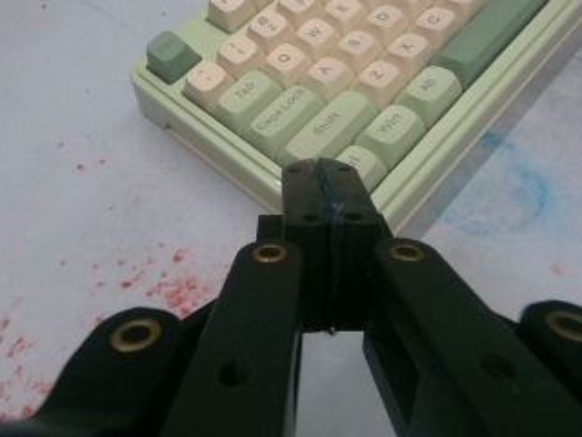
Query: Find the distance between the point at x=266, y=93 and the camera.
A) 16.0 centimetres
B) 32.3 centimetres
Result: A) 16.0 centimetres
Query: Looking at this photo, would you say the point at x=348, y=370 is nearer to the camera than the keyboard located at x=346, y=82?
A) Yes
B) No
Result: A) Yes
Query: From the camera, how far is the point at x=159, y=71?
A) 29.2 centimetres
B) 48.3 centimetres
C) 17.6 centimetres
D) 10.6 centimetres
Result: C) 17.6 centimetres
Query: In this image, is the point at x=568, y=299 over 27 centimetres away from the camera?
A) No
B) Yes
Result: A) No
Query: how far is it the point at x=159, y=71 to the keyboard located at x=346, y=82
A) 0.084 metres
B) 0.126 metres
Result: A) 0.084 metres
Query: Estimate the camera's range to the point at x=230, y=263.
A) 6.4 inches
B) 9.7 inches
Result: A) 6.4 inches
